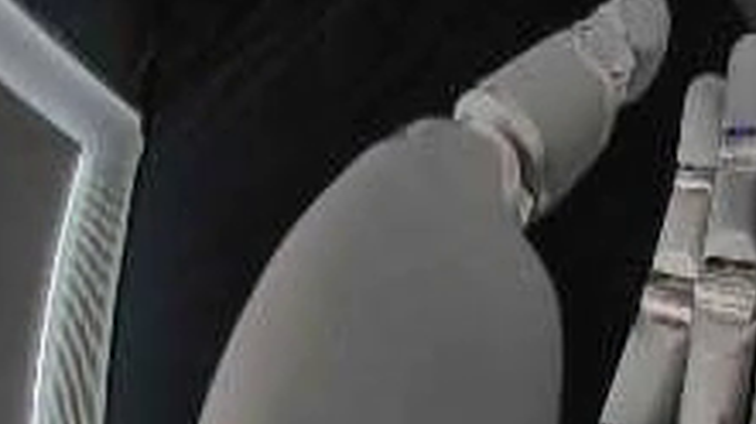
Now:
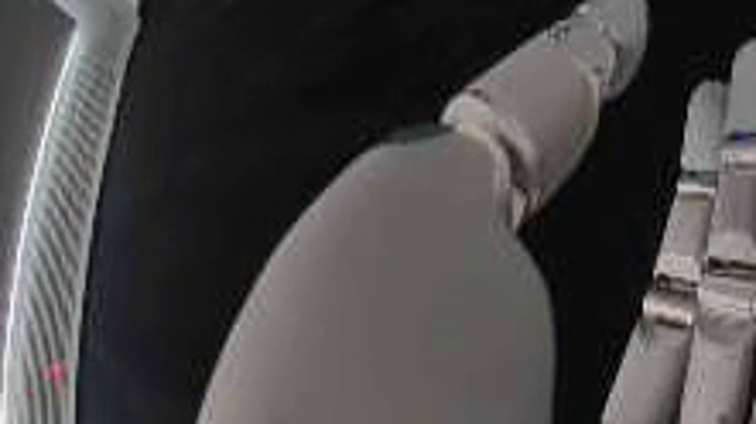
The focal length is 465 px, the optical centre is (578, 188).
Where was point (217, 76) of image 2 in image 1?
[223, 189]
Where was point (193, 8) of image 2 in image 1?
[195, 124]
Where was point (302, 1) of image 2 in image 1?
[301, 109]
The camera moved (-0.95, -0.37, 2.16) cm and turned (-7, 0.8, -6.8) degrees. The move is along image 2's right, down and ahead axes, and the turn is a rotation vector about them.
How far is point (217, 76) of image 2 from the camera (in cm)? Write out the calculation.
Same point in image 1: (223, 189)
Lens distortion: too large to triangulate
Depth by eye ~ 102.4 cm
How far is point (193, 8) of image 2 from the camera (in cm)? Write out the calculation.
Same point in image 1: (195, 124)
Lens distortion: too large to triangulate
Depth by eye ~ 116.7 cm
